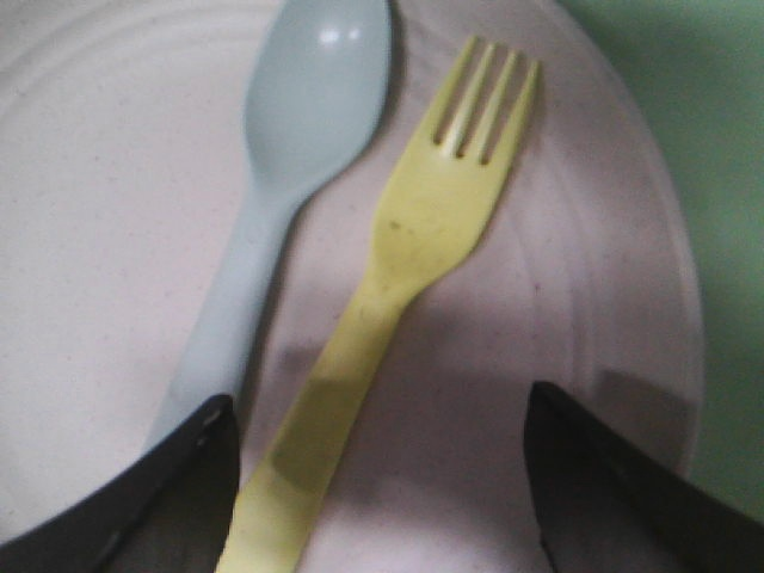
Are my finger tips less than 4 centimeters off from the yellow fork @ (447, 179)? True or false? False
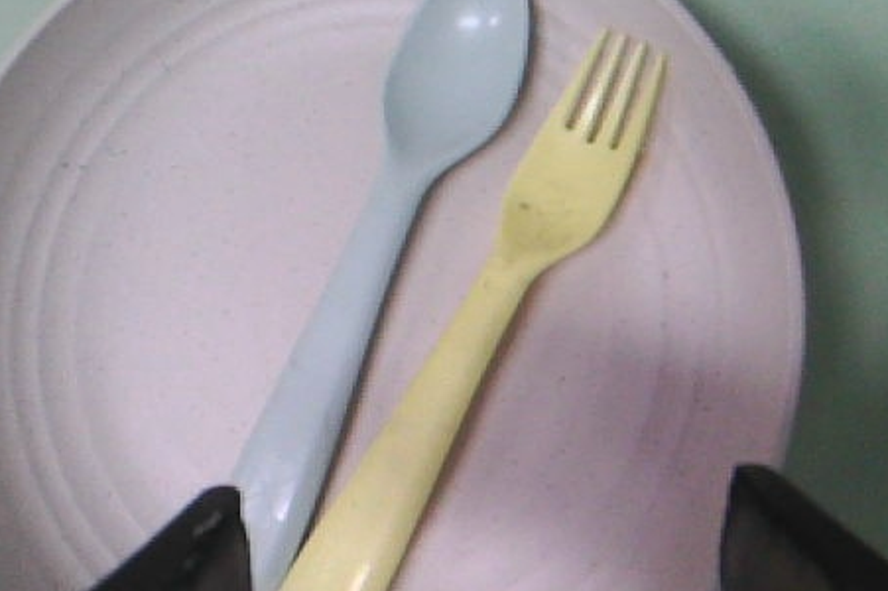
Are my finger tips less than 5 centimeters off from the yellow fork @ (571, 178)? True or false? False
